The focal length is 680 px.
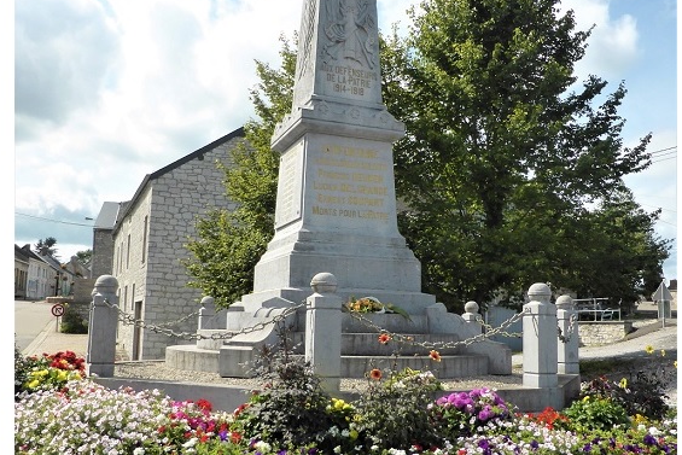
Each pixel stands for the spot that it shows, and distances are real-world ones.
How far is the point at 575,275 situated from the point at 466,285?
2510 mm

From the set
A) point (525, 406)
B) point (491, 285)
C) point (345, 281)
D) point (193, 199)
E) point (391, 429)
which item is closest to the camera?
point (391, 429)

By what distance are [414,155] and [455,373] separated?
343 inches

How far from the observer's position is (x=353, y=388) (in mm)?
5806

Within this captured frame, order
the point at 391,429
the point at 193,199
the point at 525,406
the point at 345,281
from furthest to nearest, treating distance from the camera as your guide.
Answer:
1. the point at 193,199
2. the point at 345,281
3. the point at 525,406
4. the point at 391,429

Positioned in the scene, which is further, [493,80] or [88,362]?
[493,80]

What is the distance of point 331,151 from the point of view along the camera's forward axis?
892cm

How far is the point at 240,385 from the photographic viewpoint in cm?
596

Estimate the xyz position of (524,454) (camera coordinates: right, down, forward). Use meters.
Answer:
(1.16, 1.43, 4.23)

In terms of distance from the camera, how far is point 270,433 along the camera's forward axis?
4.38 m

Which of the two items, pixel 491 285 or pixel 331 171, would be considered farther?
pixel 491 285

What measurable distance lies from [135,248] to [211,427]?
20.0 metres

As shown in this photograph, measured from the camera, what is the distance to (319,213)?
8.70 m

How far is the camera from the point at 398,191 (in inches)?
589

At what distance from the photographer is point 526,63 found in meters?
15.4

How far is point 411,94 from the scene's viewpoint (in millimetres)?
15499

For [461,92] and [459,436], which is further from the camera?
[461,92]

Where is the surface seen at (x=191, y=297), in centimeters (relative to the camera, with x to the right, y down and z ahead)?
(-459, 215, 2091)

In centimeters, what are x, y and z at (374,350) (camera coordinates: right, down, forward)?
(36, 130, 713)

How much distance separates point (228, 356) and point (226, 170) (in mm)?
12165

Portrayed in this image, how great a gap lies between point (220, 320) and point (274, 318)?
114 inches

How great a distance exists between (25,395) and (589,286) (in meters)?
13.6

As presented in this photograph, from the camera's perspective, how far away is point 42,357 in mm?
7258
